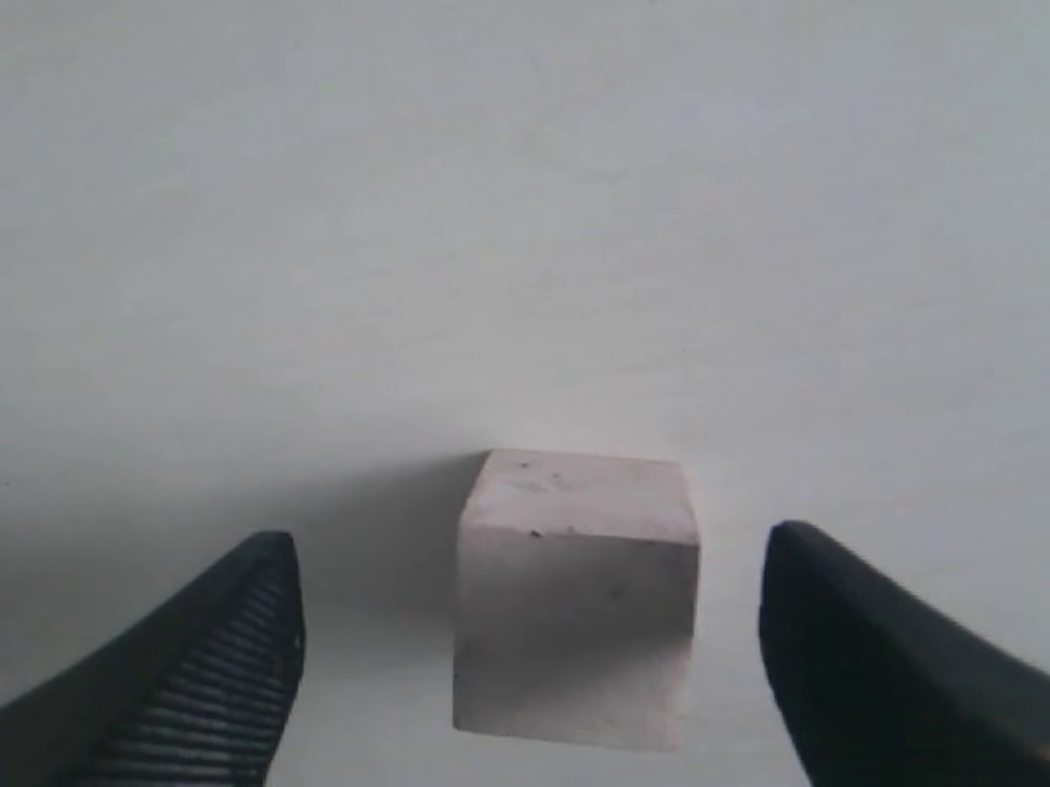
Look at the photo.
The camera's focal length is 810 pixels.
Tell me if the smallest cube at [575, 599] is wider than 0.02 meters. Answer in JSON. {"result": true}
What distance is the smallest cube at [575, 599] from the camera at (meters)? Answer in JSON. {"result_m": 0.135}
